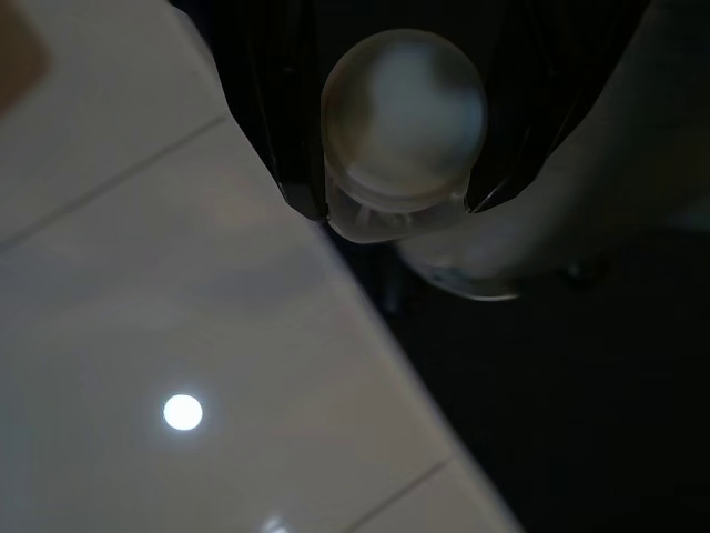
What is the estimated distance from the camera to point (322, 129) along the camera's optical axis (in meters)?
0.093

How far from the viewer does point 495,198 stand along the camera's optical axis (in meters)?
0.096

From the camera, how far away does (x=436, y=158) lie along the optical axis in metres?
0.095

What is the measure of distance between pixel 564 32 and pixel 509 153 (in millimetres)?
24

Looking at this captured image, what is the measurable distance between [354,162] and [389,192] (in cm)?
1.0

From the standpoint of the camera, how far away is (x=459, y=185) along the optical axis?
0.324 feet

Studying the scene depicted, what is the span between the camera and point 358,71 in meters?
0.091

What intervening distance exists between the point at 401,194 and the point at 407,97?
0.021 metres

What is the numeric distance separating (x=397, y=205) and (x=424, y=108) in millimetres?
22

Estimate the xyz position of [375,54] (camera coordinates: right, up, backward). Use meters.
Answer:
(0.004, 0.045, -0.090)

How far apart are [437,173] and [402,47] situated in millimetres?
27

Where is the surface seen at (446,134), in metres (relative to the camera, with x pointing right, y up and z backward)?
(0.019, 0.030, -0.093)

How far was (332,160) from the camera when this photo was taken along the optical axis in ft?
0.313

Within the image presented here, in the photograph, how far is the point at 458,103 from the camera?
92mm

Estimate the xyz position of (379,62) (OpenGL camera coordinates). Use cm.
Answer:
(0.5, 4.4, -9.0)

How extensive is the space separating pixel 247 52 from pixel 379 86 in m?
0.033

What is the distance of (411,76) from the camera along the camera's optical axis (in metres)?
0.091

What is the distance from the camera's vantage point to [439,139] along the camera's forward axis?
94mm
